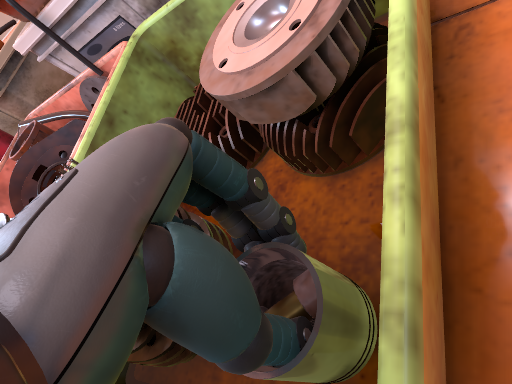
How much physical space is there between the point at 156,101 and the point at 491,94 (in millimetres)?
323

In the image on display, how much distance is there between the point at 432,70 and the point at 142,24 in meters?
0.31

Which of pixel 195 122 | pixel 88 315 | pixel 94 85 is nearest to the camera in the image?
pixel 88 315

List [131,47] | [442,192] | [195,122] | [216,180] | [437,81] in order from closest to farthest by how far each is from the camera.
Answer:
[216,180]
[442,192]
[437,81]
[195,122]
[131,47]

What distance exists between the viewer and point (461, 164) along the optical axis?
23.8cm

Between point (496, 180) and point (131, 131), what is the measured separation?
206 mm

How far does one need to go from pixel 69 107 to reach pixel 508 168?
0.56m

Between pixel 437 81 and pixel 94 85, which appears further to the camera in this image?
pixel 94 85

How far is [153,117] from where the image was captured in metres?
0.42

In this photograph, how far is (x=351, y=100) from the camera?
25.3 cm

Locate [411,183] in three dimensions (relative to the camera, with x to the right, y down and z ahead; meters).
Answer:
(0.050, -0.003, 0.122)

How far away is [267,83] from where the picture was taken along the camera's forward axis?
22.3 cm

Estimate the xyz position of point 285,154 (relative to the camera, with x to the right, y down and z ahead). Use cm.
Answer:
(2.3, -2.9, 28.9)

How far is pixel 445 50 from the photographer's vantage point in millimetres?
288

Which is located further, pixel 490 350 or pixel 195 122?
pixel 195 122

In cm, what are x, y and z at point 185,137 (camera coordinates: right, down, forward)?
(-2.5, -2.0, 13.6)

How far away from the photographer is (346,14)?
21.5cm

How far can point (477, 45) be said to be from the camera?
0.891ft

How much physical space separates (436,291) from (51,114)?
1.871 ft

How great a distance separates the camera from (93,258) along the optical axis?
81mm

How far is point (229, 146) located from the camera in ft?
1.13

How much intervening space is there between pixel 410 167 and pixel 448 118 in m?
0.16
